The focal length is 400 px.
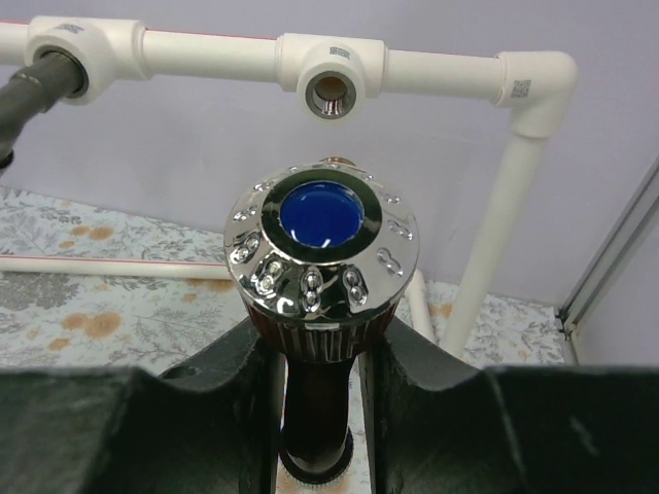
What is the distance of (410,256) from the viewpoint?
3.17 inches

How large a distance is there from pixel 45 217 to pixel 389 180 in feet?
2.046

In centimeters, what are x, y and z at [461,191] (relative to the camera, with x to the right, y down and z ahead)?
(19.0, -8.0, 57.0)

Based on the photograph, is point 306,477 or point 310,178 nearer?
point 310,178

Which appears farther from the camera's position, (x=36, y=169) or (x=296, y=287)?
(x=36, y=169)

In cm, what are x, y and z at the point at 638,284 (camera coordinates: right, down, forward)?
(39.6, 4.6, 50.8)

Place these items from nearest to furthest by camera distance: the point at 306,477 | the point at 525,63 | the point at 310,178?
the point at 310,178 < the point at 306,477 < the point at 525,63

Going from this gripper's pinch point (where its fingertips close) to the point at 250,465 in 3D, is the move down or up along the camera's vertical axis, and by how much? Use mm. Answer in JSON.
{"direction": "down", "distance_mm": 22}

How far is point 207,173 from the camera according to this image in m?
0.660

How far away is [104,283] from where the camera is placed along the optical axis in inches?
24.06

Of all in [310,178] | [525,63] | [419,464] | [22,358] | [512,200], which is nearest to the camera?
[419,464]

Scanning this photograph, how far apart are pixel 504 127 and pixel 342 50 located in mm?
350

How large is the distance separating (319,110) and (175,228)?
0.569 meters

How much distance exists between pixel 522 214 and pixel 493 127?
138 mm

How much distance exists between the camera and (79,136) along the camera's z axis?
26.66 inches

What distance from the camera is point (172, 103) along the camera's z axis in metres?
0.597

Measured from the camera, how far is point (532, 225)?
573mm

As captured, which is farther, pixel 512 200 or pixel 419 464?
pixel 512 200

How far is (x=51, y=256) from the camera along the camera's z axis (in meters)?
0.647

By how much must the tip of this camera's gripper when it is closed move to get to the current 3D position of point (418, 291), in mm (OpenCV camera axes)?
(143, 50, 475)

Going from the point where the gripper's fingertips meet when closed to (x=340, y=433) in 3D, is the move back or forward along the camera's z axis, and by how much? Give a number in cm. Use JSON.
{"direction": "back", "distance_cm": 3.4}

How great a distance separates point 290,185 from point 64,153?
2.577ft

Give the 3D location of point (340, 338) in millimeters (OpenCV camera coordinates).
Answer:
(2, 17, 79)

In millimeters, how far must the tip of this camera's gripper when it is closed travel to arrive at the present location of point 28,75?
180

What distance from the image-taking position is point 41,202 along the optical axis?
0.766 metres

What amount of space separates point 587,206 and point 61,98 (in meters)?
0.589

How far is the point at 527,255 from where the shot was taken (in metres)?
0.604
